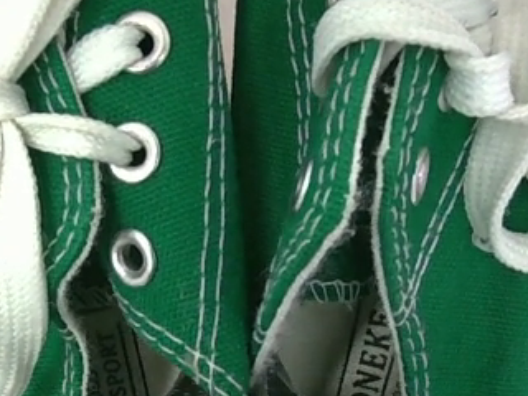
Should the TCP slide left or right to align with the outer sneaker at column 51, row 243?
Left, I think.

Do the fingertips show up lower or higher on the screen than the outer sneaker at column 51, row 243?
The fingertips are lower in the frame.

